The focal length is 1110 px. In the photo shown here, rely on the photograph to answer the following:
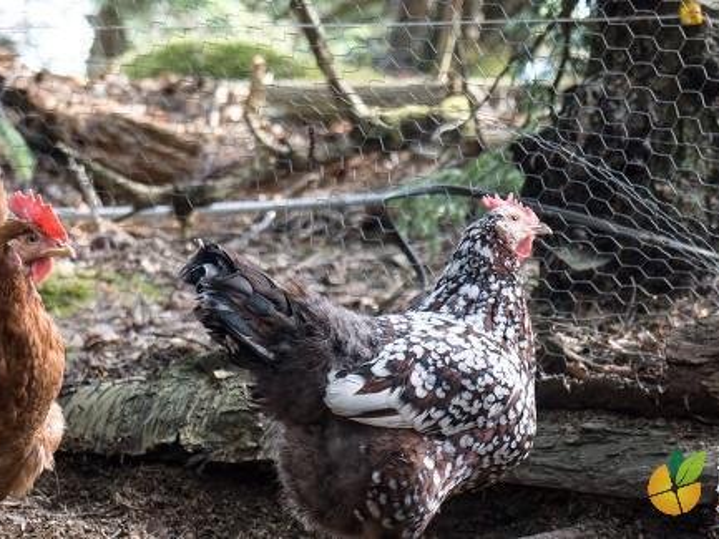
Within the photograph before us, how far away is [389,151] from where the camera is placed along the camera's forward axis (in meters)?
5.11

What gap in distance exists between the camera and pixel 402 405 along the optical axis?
3.04m

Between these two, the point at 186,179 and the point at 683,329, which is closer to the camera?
the point at 683,329

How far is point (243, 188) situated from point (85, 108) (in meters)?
1.52

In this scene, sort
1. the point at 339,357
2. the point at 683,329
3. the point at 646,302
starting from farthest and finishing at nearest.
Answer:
the point at 646,302
the point at 683,329
the point at 339,357

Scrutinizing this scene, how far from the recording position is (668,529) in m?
3.59

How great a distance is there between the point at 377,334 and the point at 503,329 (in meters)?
0.47

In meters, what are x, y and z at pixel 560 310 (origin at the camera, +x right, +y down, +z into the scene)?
(0.81, 0.17, 4.48)

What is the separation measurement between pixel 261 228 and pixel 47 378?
2.95m

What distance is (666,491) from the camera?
3.49m

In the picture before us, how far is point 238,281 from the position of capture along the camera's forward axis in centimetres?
299

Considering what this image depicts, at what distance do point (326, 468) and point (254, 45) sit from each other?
4134 millimetres

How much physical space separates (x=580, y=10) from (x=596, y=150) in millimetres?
582

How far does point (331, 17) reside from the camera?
24.5ft

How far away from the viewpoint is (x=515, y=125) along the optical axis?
15.8ft

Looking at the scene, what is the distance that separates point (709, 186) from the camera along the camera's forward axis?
4.35 m

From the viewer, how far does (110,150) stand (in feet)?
21.6

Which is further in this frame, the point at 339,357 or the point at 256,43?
the point at 256,43

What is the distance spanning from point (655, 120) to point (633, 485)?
5.01 ft

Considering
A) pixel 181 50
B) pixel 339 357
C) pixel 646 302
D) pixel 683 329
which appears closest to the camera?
pixel 339 357

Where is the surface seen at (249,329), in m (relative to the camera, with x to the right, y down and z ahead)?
(-0.30, 0.16, 3.00)

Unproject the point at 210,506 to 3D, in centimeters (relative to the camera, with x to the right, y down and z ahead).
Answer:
(-52, 82, 384)
